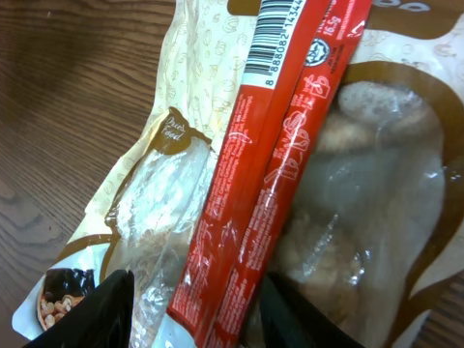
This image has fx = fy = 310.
Does the hand's line of travel pass the white barcode sticker at a distance of 3.8 cm or less? Yes or no?
no
I'd like the distance from the camera to the white barcode sticker. No need to be exact.
approximately 9 cm
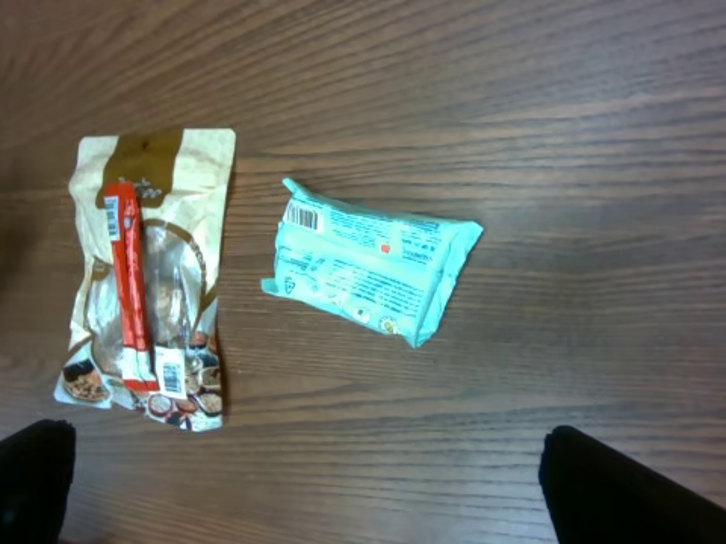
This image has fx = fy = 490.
I'd like the distance from the camera to the teal packet. No need to be exact.
approximately 30 cm
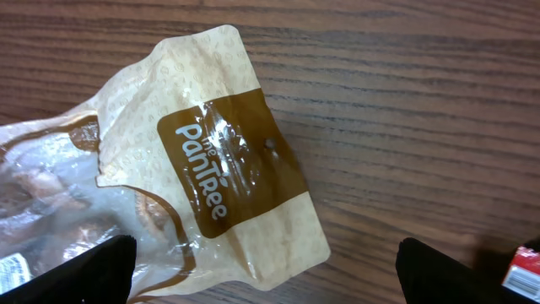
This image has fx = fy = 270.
I'd like the distance from the camera to the white barcode sticker at [13, 265]. No need to be exact.
approximately 15 cm
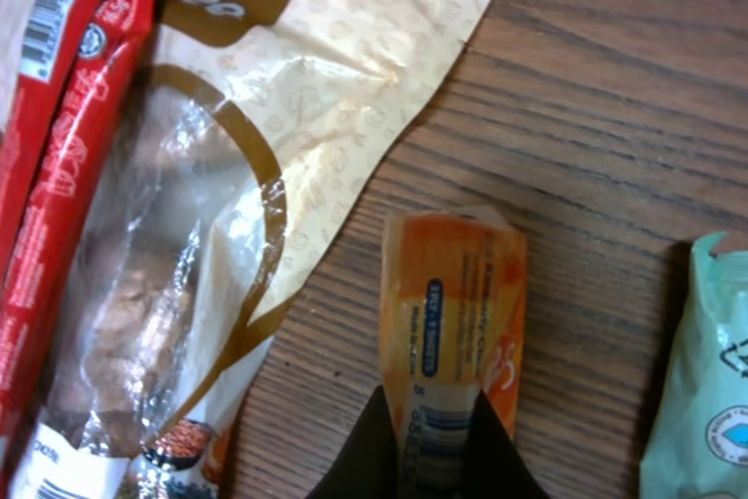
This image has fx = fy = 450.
I'd like the distance from the camera to the snack bag at [280, 92]. No need to be exact.
approximately 11 cm
